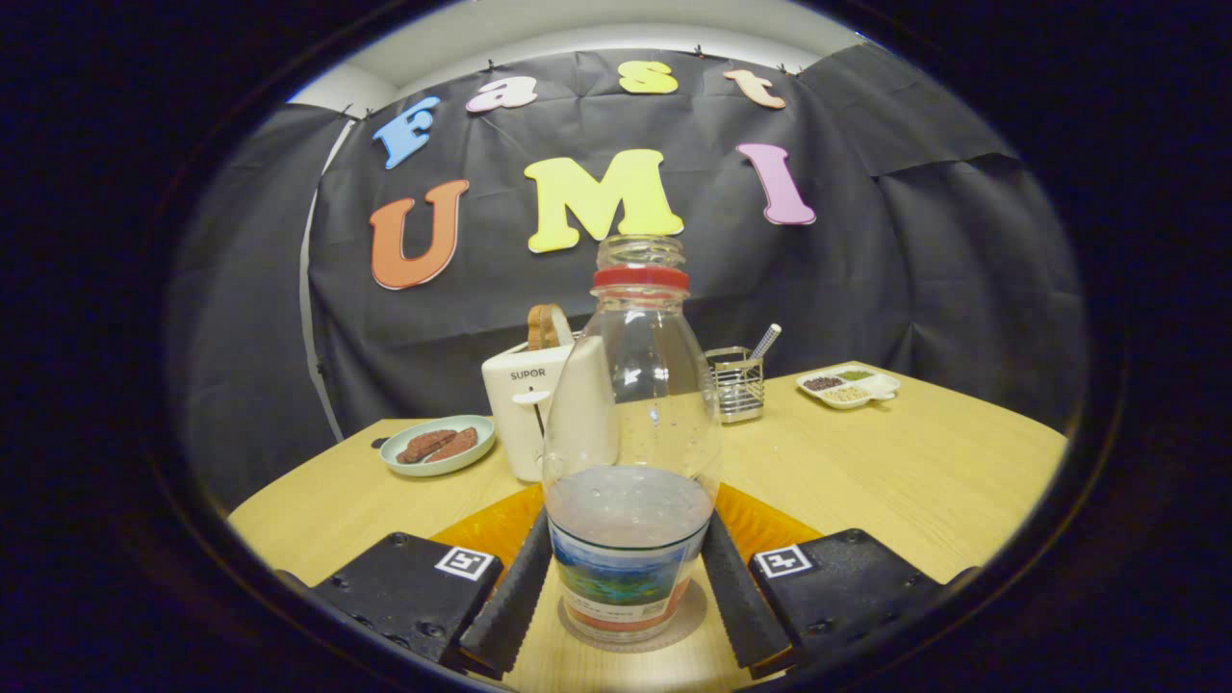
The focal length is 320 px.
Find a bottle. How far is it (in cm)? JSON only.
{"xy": [630, 436], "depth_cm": 8.7}
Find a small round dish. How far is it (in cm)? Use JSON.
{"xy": [459, 422], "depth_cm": 47.1}
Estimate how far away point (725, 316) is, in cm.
65.1
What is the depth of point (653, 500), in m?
0.084
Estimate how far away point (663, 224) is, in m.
0.624
